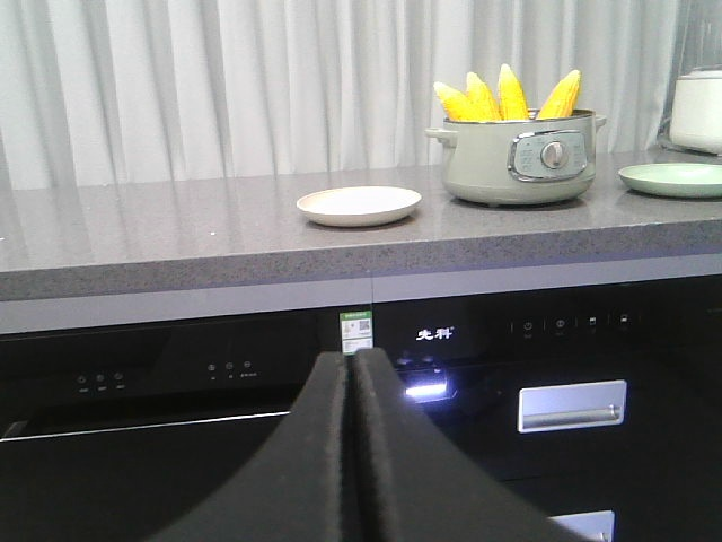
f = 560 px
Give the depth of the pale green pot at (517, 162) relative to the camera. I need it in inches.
approx. 32.3 in
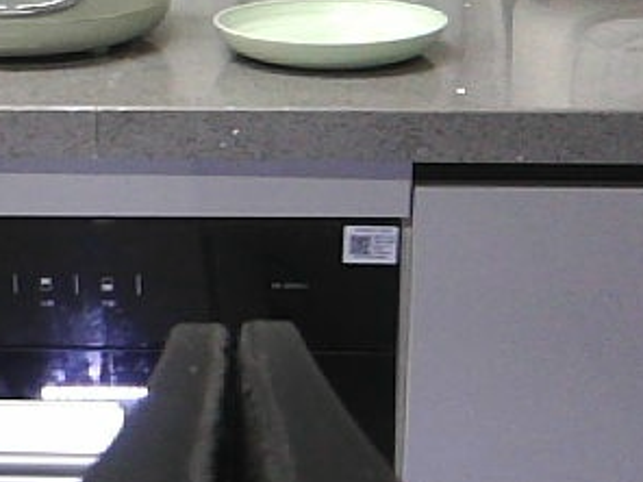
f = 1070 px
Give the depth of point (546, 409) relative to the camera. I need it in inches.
approx. 34.0 in
